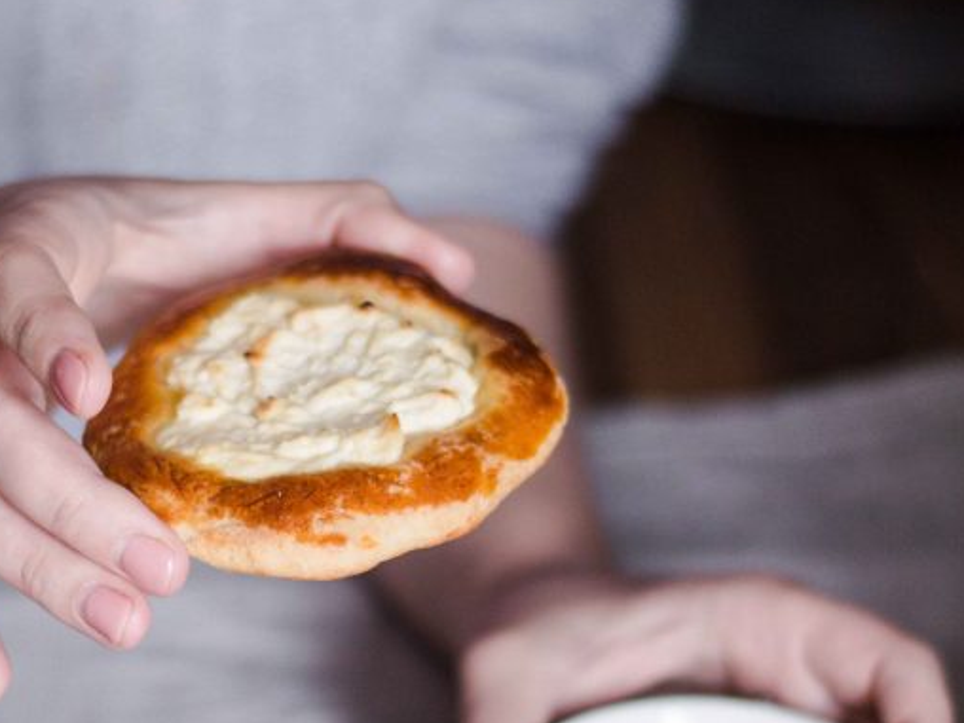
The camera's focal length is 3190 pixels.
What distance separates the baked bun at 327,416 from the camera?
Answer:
68.8 cm
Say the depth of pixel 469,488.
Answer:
66.1 cm
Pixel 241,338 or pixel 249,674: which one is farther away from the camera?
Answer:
pixel 249,674
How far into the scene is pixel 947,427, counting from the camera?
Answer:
97.1 cm
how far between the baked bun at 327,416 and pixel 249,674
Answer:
20.7 cm
